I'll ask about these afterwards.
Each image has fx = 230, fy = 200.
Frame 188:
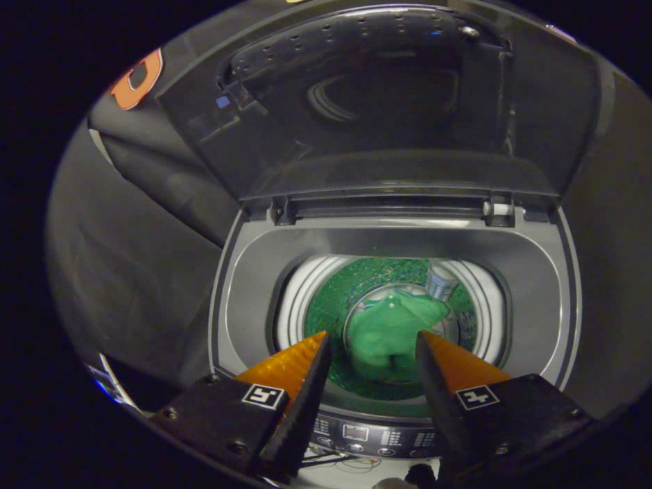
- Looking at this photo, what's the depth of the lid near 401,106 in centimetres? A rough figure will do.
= 14
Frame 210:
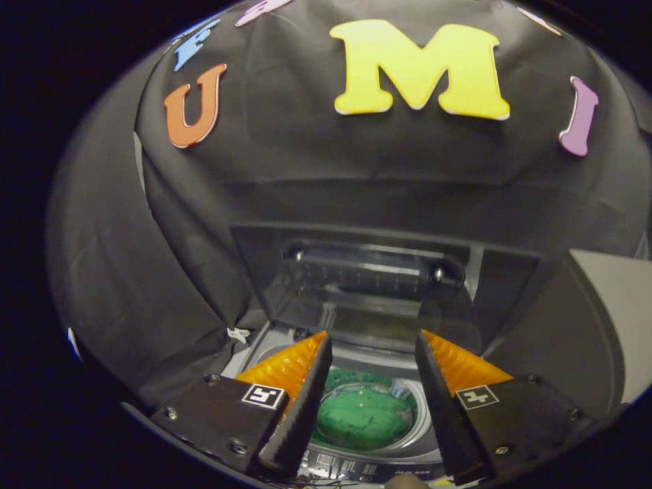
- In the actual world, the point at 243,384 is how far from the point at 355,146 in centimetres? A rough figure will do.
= 51
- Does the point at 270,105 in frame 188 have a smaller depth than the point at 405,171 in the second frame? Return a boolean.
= True
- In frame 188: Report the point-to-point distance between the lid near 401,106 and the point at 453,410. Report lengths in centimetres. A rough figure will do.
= 21
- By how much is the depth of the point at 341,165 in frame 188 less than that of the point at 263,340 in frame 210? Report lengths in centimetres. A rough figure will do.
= 17
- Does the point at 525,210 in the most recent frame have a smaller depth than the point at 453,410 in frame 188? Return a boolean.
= False
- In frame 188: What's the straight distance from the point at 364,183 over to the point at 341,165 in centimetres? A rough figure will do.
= 3
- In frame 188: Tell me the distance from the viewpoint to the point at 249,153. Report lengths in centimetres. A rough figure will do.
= 23
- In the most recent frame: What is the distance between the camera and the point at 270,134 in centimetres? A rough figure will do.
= 49
